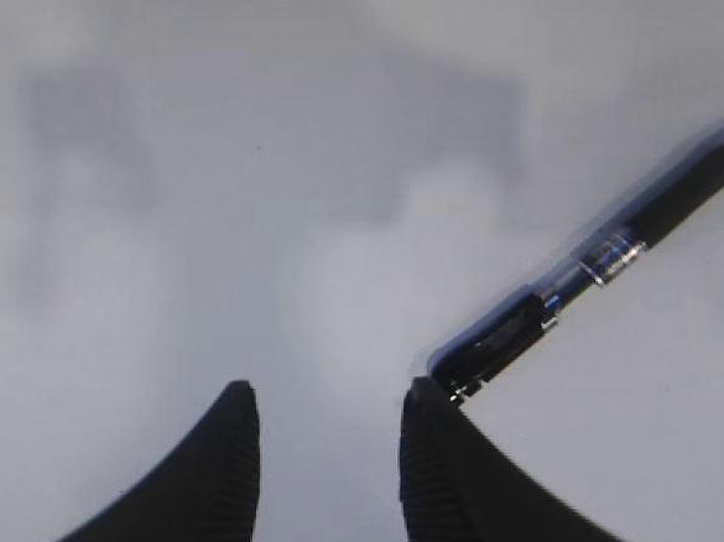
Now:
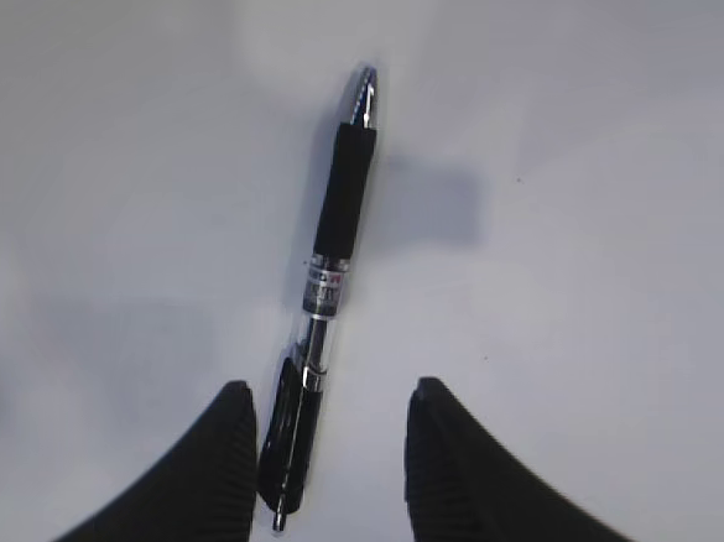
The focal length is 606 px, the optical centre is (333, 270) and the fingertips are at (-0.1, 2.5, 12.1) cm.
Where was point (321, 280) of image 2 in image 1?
[625, 255]
